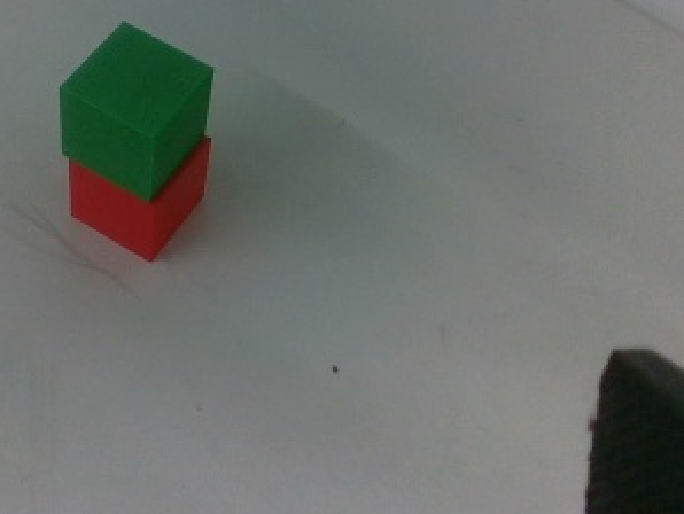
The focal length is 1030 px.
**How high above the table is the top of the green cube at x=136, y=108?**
10.1 centimeters.

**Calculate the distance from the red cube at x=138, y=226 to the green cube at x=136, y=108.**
7.6 centimeters.

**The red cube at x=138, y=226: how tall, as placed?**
4.8 centimeters.

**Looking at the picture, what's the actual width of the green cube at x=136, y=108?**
6.5 centimeters.

